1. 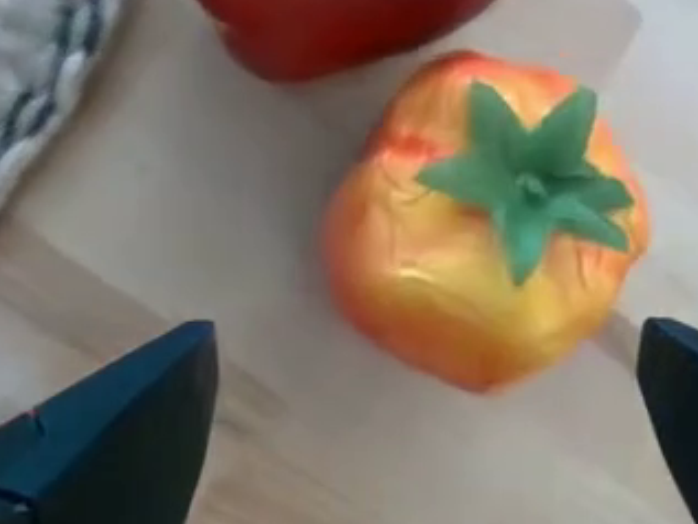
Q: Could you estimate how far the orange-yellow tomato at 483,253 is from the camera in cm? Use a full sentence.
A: Relative to the camera, the orange-yellow tomato at 483,253 sits at a depth of 15 cm.
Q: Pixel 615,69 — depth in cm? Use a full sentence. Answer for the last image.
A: As far as I can tell, pixel 615,69 is 22 cm from the camera.
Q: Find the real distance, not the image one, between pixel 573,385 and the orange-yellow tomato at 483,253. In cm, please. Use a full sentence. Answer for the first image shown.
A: The estimated distance from the orange-yellow tomato at 483,253 to pixel 573,385 is 9 cm.
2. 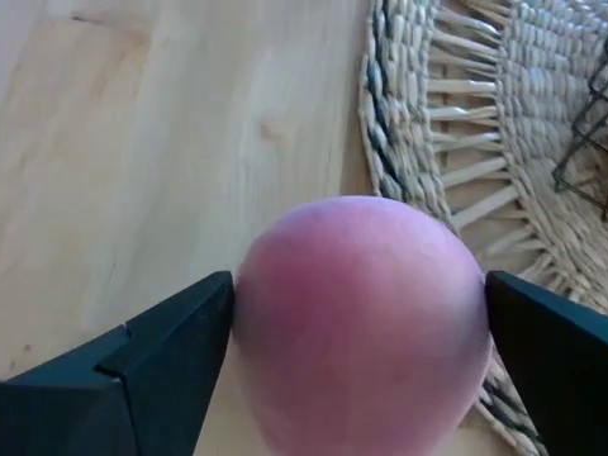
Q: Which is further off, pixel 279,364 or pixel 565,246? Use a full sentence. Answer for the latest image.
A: Between pixel 279,364 and pixel 565,246, the greater distance from the camera belongs to pixel 565,246.
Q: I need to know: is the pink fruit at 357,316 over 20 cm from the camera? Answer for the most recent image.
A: no
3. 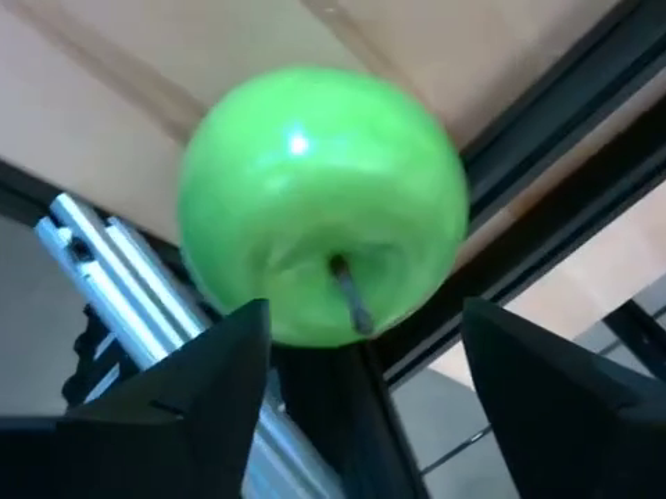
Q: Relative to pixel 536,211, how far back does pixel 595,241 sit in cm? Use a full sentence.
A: The distance from the camera to pixel 595,241 exceeds that to pixel 536,211 by 4 cm.
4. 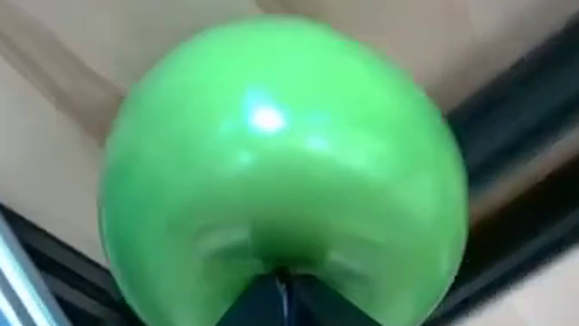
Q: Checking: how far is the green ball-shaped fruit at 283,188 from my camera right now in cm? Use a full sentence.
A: The green ball-shaped fruit at 283,188 lies at roughly 10 cm from the camera.
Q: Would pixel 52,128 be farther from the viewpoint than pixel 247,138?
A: yes
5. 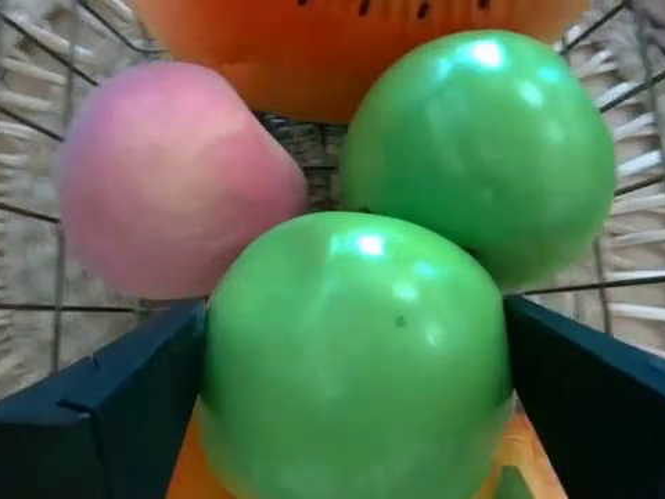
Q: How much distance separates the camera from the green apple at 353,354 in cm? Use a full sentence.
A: Seen from the camera, the green apple at 353,354 lies at a depth of 8 cm.
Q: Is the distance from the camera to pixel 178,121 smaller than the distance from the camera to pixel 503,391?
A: no
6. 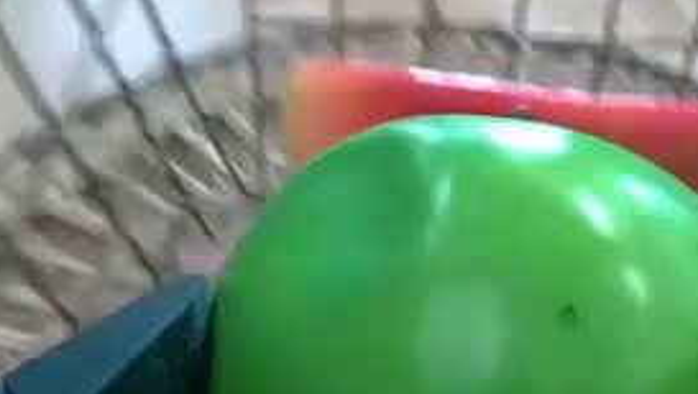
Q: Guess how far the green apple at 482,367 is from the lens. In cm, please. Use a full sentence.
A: The green apple at 482,367 sits 8 cm from the camera.
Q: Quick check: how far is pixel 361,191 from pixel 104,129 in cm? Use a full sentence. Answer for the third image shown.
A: The estimated distance from pixel 104,129 to pixel 361,191 is 9 cm.
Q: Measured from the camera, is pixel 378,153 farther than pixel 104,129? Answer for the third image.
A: no
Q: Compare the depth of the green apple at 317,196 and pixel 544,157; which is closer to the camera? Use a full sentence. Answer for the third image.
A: The green apple at 317,196 and pixel 544,157 differ in depth, and the closer of them is the green apple at 317,196.
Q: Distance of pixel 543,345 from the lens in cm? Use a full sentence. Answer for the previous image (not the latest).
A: Pixel 543,345 is at a depth of 9 cm.
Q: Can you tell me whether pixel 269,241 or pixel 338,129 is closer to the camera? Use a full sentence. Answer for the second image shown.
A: Between pixel 338,129 and pixel 269,241, the nearer to the camera turns out to be pixel 269,241.
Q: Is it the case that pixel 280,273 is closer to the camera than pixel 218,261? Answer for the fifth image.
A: yes
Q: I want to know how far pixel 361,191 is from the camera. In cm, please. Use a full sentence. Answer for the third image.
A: Relative to the camera, pixel 361,191 sits at a depth of 12 cm.
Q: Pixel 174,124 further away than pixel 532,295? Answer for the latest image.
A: yes
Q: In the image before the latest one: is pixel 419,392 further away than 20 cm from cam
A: no
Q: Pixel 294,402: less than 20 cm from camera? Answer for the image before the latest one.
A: yes
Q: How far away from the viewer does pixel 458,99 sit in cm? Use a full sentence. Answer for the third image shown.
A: Measured from the camera, pixel 458,99 is 17 cm away.
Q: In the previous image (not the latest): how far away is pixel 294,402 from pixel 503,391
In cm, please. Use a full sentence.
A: In the real scene, pixel 503,391 and pixel 294,402 are separated by 4 cm, point to point.
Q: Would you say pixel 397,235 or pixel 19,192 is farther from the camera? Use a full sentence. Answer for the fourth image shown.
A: Comparing how far pixel 397,235 and pixel 19,192 are from the camera, the farther is pixel 19,192.
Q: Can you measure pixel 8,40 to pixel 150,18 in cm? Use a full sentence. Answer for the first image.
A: Pixel 8,40 and pixel 150,18 are 4 cm apart.
